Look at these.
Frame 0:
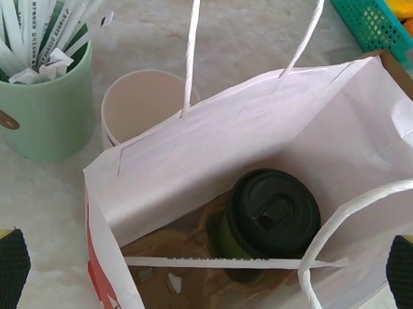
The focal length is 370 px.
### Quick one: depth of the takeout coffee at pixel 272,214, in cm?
approx. 32.3 centimeters

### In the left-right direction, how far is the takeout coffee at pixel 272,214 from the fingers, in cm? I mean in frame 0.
right: 5.7 centimeters

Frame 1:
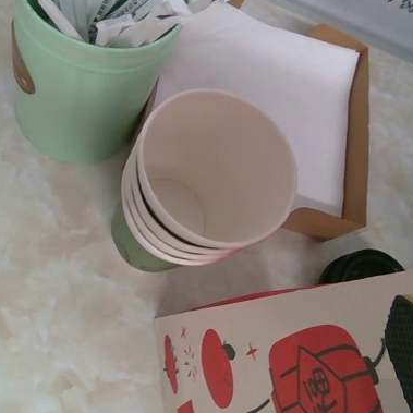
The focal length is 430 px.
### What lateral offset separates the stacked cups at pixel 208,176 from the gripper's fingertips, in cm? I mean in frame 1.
right: 2.2 centimeters

